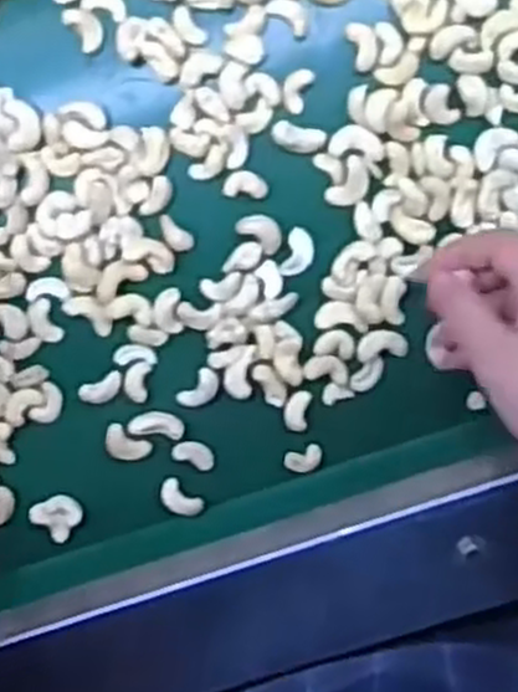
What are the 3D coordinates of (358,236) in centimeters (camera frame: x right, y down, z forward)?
(5.0, -5.6, 49.7)

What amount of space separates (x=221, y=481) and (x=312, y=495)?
0.158 feet

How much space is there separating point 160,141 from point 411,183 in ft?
0.42

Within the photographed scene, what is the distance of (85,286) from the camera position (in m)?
0.51

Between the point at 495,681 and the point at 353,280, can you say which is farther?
the point at 353,280

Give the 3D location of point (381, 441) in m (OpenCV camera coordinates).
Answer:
(0.064, 0.049, 0.516)

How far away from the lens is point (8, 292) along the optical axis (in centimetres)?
50.9

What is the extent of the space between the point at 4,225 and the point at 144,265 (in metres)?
0.07

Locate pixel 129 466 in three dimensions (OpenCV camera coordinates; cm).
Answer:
(-6.8, 6.3, 52.5)

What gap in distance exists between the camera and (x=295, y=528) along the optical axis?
0.53m

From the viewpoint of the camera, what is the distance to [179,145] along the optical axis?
0.49 metres

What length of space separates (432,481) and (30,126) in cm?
27.5

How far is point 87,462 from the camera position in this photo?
0.53 metres

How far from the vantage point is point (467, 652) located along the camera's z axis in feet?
1.57

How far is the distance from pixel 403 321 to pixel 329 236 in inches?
2.26

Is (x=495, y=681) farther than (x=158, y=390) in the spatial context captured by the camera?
No

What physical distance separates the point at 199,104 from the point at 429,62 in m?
0.12

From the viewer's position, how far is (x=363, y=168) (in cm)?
48.9

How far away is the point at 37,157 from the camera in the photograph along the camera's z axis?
498 mm

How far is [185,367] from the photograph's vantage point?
51.4 centimetres
